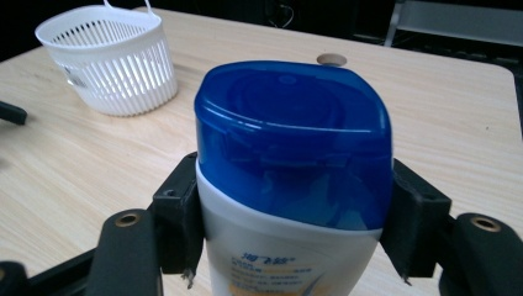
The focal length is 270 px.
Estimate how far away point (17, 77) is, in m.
0.462
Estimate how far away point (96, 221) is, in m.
0.252
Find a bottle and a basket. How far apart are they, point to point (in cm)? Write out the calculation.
Bottle: at (322, 181), depth ≈ 6.2 cm
Basket: at (107, 58), depth ≈ 29.9 cm
Gap across the image ≈ 21.6 cm
Depth gap = 29.9 − 6.2 = 23.7 cm
Straight-line distance = √(gap across the image² + depth gap²) = √(21.6² + 23.7²) = 32.1 cm
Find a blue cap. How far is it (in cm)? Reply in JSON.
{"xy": [276, 139], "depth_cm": 5.9}
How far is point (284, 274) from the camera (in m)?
0.074
